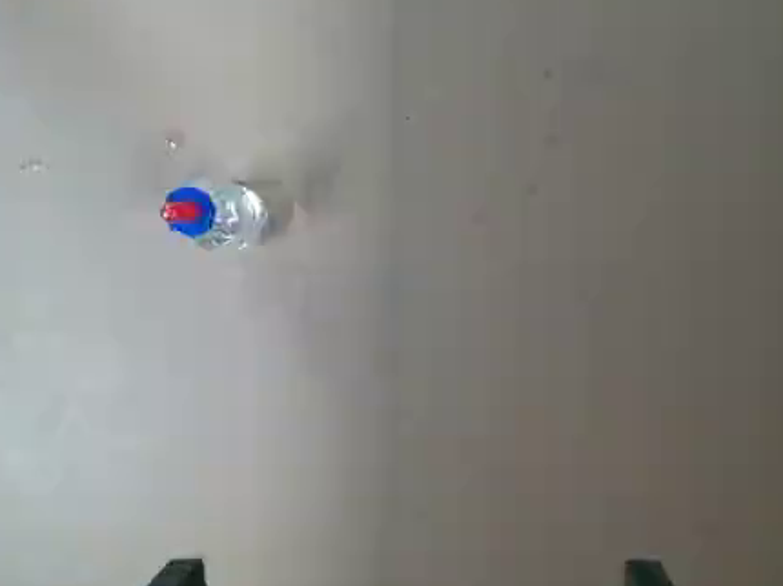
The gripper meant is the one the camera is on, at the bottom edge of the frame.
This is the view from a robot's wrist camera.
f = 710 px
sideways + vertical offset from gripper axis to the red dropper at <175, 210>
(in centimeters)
Go 19.4 centimeters to the left and 9.3 centimeters up.

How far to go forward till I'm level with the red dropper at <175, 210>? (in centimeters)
About 35.4 centimeters along the axis.

